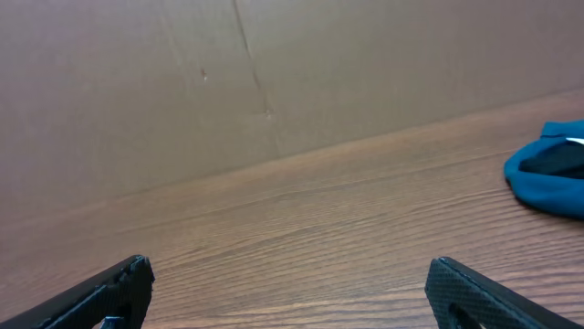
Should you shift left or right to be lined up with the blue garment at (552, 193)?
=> right
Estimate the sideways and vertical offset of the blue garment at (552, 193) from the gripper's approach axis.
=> 0.269 m right, 0.082 m down
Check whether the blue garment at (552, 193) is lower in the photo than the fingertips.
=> no
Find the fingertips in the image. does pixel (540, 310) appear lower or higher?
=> lower
